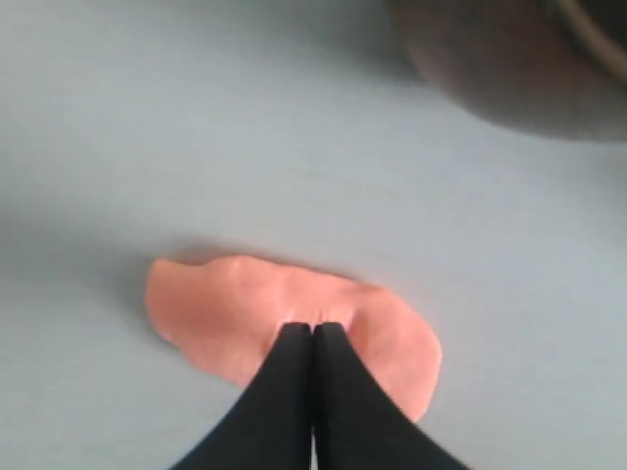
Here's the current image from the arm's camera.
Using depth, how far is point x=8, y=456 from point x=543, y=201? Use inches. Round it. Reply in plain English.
7 inches

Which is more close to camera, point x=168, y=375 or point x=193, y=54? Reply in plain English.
Point x=193, y=54 is closer.

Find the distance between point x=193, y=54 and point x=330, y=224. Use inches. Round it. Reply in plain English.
Straight line: 2 inches.

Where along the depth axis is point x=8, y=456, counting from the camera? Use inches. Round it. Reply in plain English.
I'd say 7 inches.

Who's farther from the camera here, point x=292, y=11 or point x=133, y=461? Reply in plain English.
Farther: point x=133, y=461

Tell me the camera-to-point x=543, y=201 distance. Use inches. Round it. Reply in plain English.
Point x=543, y=201 sits about 6 inches away.

